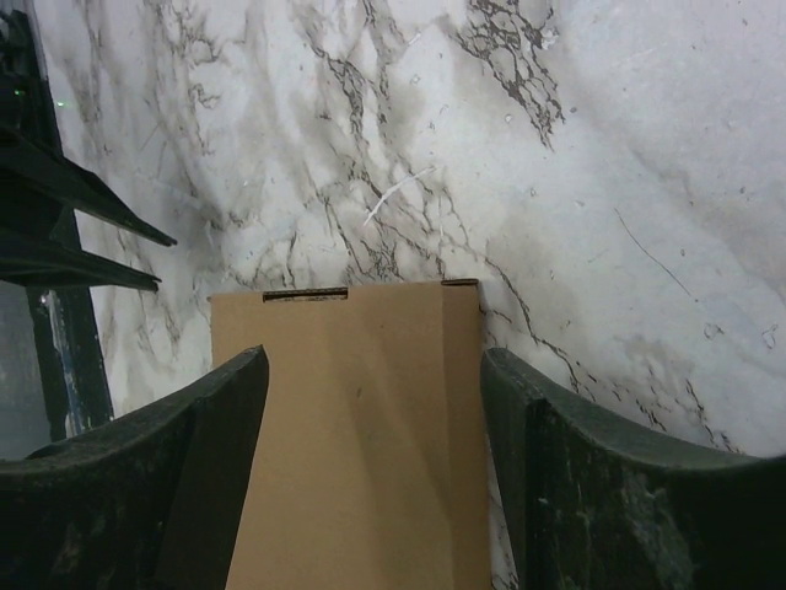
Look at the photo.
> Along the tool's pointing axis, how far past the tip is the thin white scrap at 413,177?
~8.8 cm
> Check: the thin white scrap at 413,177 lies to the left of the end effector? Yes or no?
No
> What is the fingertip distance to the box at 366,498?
~6.5 cm
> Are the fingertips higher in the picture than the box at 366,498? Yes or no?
Yes
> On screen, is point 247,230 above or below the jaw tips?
Above
